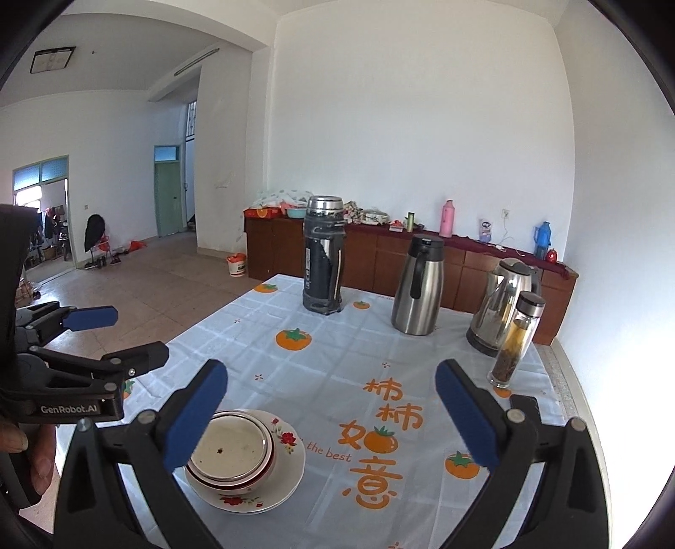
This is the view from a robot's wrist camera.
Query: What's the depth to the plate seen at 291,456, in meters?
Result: 0.30 metres
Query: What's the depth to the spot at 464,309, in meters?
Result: 2.18 metres
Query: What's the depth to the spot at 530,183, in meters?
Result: 1.84 metres
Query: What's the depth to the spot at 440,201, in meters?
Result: 2.34 metres
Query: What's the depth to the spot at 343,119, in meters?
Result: 2.46 metres
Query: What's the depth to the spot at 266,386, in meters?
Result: 0.47 metres
